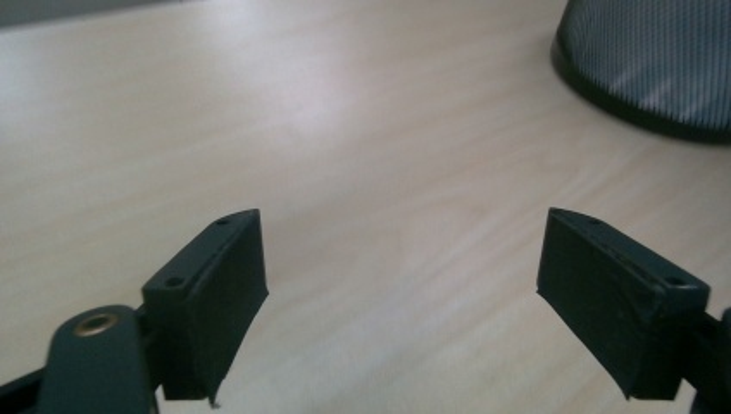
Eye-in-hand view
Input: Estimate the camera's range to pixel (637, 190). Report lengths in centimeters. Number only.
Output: 24.0
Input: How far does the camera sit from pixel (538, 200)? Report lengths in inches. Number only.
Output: 9.1
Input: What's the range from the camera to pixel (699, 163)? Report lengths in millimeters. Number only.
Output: 259
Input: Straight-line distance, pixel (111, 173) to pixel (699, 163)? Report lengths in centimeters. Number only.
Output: 39.3
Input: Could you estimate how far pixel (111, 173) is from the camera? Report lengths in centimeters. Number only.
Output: 23.2
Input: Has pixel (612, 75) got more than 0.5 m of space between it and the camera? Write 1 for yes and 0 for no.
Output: 0
